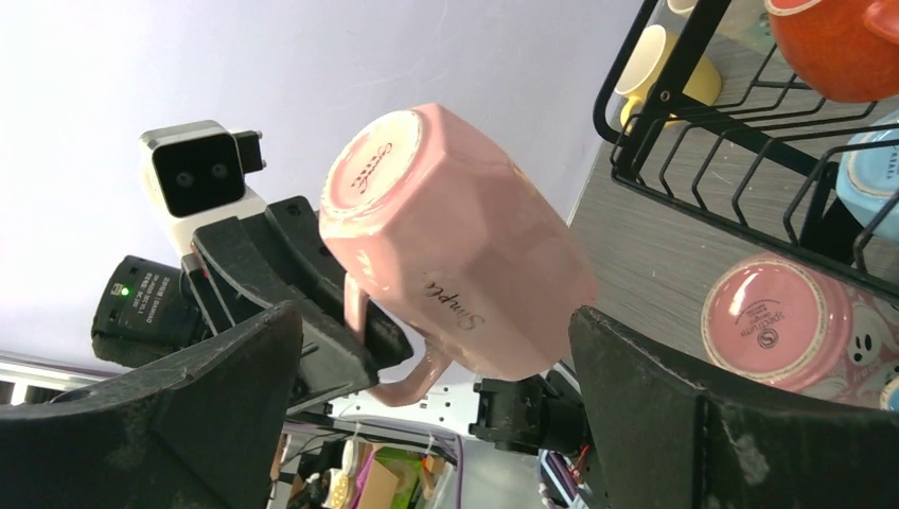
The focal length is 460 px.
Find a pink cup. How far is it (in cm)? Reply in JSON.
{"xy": [454, 246], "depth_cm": 15.4}
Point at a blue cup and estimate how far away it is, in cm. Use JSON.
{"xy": [869, 164], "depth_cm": 24.4}
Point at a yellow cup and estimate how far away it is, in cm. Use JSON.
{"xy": [656, 41], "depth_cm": 50.9}
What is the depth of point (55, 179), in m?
0.64
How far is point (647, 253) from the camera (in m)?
0.57
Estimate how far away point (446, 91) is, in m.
0.73
